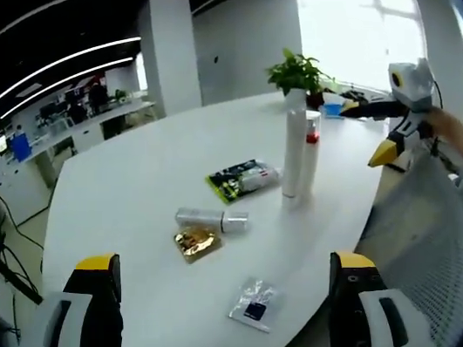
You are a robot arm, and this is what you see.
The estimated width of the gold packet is 6.3 cm.
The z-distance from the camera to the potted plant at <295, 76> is 86.4 cm.
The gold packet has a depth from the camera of 28.1 cm.
